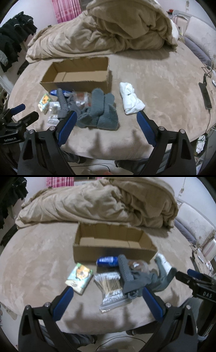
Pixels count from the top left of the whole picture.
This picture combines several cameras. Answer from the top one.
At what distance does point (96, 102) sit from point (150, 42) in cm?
44.7

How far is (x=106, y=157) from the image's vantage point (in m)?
0.163

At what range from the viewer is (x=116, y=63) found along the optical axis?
0.357 meters

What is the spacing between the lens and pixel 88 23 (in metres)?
0.319

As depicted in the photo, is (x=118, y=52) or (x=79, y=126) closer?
(x=79, y=126)

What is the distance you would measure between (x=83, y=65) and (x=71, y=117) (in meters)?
0.260

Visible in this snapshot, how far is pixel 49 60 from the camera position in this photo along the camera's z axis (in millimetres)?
469

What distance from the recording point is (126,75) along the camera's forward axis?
0.306 meters

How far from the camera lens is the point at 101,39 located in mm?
376

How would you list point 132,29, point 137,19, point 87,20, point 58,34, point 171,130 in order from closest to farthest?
point 171,130 → point 137,19 → point 132,29 → point 87,20 → point 58,34

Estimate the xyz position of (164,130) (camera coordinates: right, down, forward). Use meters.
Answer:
(0.060, 0.043, 0.063)

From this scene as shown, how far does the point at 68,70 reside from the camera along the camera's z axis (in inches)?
13.14

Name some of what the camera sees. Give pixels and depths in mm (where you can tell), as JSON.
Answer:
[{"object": "cable", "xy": [205, 95]}, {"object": "blue tube", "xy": [54, 92], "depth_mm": 223}, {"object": "clear packet", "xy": [81, 99]}, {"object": "cartoon-print packet", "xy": [44, 102], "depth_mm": 233}, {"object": "dark patterned sock", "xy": [62, 101], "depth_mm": 207}, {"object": "crumpled beige duvet", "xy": [108, 31], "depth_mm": 339}]

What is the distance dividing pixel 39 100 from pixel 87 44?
349 mm

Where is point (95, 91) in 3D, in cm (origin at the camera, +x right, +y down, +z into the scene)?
(-2.7, 0.8, 19.2)

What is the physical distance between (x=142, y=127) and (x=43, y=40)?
741 millimetres

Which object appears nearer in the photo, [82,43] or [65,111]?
[65,111]

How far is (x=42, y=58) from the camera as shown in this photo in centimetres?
51.2
